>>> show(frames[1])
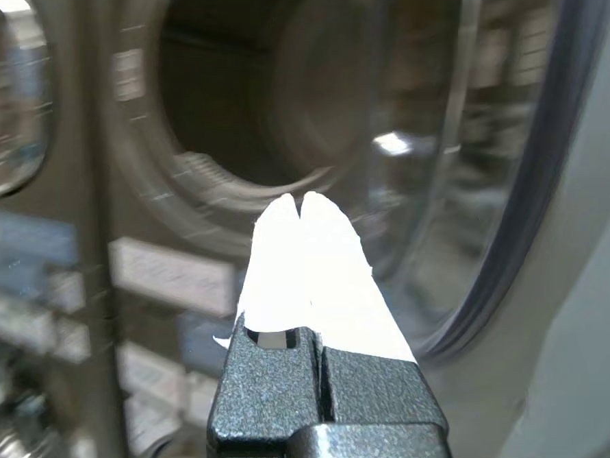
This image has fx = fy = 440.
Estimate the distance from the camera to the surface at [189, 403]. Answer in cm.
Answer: 88.4
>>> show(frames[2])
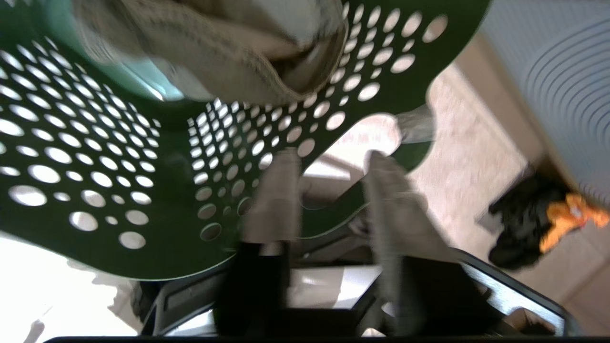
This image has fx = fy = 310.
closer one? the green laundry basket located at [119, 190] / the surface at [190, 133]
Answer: green laundry basket located at [119, 190]
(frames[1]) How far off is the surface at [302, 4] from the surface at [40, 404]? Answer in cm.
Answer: 133.3
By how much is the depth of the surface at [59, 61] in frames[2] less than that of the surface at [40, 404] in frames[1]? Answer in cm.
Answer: 83.8
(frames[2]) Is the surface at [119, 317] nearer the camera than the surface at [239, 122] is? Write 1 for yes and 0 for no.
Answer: 0
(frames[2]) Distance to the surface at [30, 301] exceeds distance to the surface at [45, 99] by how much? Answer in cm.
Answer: 23.8
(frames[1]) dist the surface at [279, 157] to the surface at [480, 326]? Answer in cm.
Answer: 88.5
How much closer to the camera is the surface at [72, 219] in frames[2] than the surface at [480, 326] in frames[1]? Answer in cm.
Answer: 36.2
